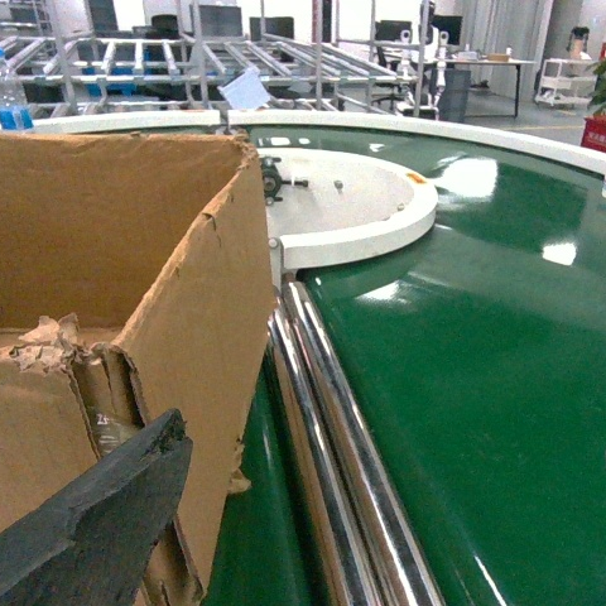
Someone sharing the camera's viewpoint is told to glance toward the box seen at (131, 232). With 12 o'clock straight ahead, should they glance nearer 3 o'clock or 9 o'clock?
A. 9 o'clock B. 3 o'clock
A
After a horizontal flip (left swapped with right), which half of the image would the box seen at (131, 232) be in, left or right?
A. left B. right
B
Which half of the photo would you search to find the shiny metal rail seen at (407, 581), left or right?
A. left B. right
B
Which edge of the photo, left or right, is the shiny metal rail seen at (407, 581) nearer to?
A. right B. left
A
